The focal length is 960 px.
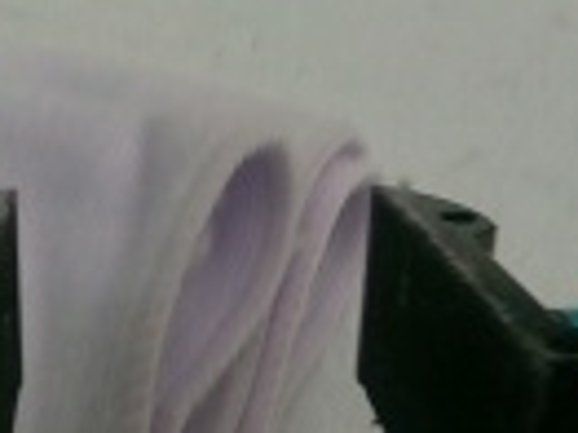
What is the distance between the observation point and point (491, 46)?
204mm

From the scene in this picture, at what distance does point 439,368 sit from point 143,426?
0.037 metres

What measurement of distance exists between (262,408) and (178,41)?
93mm

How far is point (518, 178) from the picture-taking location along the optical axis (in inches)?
7.17

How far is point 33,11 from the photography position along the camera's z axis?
0.710 ft

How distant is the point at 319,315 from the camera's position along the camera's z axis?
0.161m

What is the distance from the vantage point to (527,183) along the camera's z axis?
18.1 cm

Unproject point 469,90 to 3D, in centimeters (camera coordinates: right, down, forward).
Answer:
(3.3, -2.4, 19.6)

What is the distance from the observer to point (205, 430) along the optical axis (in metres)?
0.138

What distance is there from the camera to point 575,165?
0.603ft

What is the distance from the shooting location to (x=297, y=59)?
20.3cm

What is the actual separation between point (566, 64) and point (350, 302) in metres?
0.071

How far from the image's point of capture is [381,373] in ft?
0.334

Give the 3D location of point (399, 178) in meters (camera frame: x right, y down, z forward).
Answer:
(0.019, -0.007, 0.183)

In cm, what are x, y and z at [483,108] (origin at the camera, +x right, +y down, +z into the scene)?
(3.5, -2.0, 19.3)

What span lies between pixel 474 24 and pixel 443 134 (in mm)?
32
